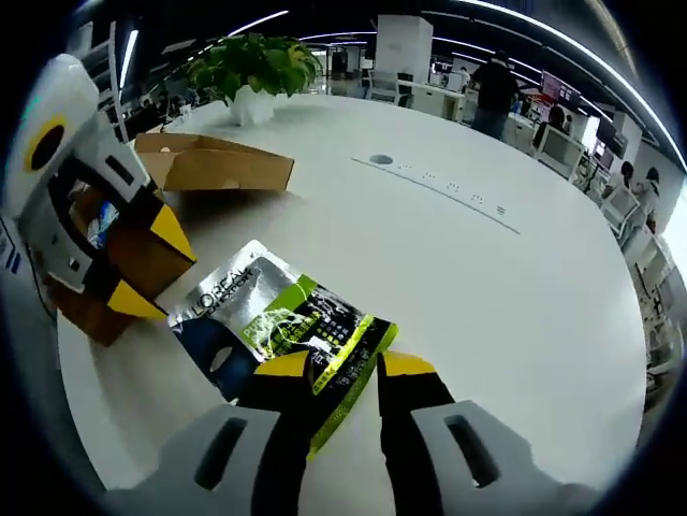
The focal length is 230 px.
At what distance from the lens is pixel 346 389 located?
129mm

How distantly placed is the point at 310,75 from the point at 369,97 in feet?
9.199

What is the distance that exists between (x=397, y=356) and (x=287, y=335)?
0.088 m

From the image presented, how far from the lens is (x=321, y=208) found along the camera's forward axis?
259 mm

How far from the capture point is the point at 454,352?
147mm

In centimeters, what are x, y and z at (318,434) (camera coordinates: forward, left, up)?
(10.7, 1.6, -11.2)

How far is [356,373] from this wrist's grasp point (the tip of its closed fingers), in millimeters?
26

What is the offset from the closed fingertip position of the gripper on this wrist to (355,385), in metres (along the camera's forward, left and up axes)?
(0.003, 0.004, -0.031)

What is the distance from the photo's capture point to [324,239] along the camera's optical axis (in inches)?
8.83

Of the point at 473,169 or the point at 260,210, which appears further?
the point at 473,169

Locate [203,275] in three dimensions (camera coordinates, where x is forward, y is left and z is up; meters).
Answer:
(0.188, 0.136, -0.021)

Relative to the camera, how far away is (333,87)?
4.373 meters

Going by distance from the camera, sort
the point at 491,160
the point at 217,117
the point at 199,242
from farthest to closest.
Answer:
the point at 217,117, the point at 491,160, the point at 199,242

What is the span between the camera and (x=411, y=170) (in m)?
0.339

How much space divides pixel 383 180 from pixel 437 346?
0.782ft

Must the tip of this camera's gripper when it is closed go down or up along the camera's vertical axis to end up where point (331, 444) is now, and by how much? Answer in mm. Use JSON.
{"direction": "down", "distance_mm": 63}

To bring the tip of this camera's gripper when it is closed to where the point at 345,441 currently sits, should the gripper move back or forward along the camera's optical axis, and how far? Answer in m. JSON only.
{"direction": "back", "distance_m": 0.022}

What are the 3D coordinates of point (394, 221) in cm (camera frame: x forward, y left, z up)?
(24.7, -5.6, 3.6)

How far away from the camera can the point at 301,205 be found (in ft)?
0.860

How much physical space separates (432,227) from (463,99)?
2873 millimetres

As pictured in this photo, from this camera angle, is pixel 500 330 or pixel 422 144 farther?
pixel 422 144

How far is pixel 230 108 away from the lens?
0.518m

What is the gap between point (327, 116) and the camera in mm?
574

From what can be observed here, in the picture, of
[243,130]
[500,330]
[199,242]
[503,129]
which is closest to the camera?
[500,330]

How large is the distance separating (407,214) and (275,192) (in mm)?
171

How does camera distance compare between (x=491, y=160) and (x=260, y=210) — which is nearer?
(x=260, y=210)

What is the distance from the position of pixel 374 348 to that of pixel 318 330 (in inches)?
1.65
